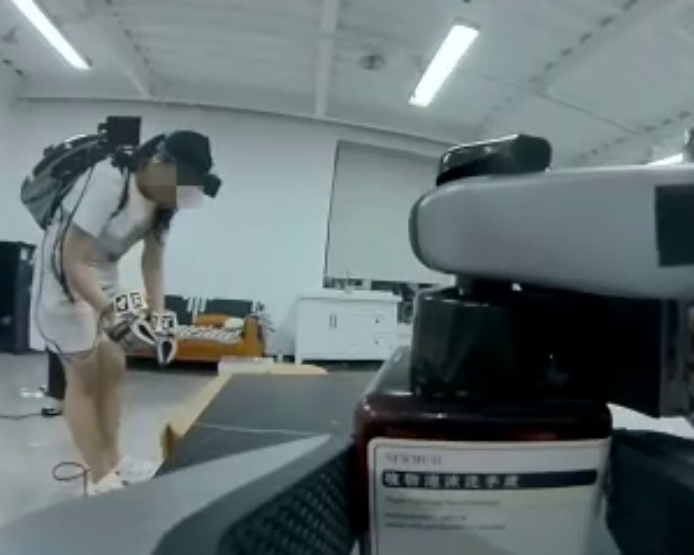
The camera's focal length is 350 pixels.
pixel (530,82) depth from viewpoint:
2691 mm
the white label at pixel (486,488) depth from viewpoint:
73 mm
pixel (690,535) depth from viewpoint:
26 mm
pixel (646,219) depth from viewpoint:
69 mm
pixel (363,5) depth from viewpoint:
2249 mm
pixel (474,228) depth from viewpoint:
91 mm
